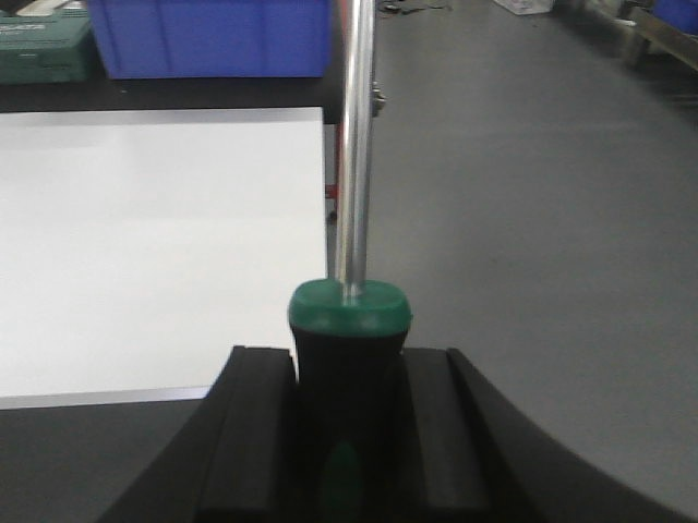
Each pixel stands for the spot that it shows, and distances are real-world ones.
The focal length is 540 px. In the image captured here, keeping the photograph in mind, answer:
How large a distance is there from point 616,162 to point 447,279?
1.143 m

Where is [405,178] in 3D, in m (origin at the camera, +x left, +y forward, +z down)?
(-0.237, 2.257, -0.271)

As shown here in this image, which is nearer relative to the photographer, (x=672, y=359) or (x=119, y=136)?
(x=119, y=136)

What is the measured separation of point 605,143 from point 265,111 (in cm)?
196.9

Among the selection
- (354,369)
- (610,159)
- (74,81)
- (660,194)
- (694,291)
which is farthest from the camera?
(610,159)

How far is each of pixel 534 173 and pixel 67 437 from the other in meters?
1.930

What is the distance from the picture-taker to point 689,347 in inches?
61.04

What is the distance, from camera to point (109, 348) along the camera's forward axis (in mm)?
604

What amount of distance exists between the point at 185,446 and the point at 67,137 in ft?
3.516

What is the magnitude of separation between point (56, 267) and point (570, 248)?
5.428 feet

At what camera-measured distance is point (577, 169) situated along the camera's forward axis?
232.1 cm

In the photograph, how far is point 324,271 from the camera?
0.713 meters

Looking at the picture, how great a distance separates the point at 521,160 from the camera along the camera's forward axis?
2.383 m

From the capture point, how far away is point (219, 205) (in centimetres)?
83.8

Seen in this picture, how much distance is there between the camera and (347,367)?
97 mm

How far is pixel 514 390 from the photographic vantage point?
1.425 meters

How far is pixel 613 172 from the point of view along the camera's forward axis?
7.571 feet

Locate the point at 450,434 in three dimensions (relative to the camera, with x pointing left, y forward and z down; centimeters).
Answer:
(-1.6, 8.7, 3.1)

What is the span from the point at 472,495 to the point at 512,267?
1818 millimetres

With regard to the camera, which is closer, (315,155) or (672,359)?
(315,155)

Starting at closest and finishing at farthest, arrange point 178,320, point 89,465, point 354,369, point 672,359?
1. point 354,369
2. point 178,320
3. point 89,465
4. point 672,359

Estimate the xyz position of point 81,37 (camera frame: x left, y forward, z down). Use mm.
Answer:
(536, 1091, -412)

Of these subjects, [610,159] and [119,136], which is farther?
[610,159]
